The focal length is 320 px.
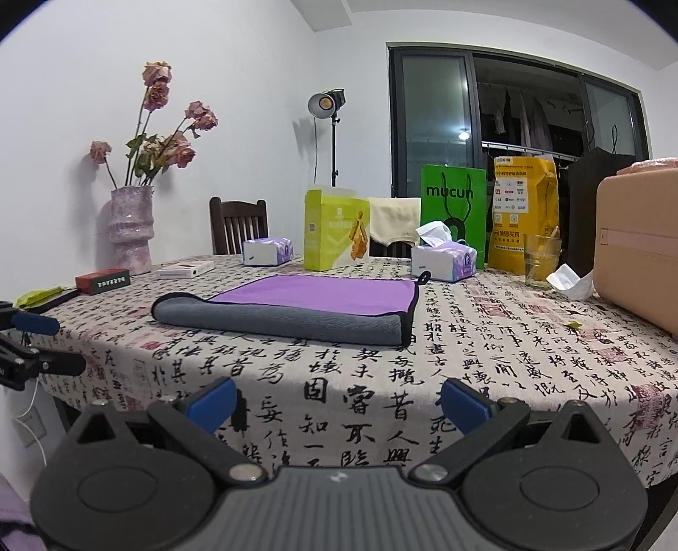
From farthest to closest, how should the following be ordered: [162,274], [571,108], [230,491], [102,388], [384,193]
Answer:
1. [571,108]
2. [384,193]
3. [162,274]
4. [102,388]
5. [230,491]

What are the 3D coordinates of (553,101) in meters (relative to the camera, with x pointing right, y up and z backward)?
(2.572, 2.462, -2.542)

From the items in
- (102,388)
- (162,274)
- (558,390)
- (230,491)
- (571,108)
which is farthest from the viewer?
(571,108)

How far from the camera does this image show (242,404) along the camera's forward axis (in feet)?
0.780

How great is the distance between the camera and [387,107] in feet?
6.493

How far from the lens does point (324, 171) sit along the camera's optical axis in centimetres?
200.5

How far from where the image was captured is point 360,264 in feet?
2.694

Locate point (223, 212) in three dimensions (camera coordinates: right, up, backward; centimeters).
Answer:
(-49.1, 39.0, -121.8)

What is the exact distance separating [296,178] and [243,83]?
80.8cm

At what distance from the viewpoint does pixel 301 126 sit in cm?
194.6

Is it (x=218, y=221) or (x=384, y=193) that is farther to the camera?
(x=384, y=193)

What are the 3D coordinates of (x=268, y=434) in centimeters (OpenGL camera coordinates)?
(-5.9, -10.5, -23.7)

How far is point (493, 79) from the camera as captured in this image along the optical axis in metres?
2.462

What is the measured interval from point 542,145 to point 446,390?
3.768 meters

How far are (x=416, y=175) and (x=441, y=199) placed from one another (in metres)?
1.638

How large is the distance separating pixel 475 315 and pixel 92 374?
501 mm

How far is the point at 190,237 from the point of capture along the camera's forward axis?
3.568 ft

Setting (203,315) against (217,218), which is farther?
(217,218)

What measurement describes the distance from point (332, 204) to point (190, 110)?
0.493m

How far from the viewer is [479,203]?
728 mm

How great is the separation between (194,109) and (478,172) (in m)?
0.781

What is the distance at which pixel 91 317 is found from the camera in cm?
35.7
